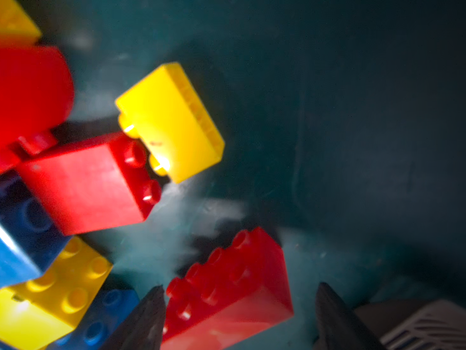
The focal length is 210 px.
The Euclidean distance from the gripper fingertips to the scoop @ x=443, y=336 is 12.8 cm.
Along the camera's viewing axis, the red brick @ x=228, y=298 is 8.5 cm out.
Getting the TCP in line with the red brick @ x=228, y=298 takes 0.2 cm left and 0.9 cm up.
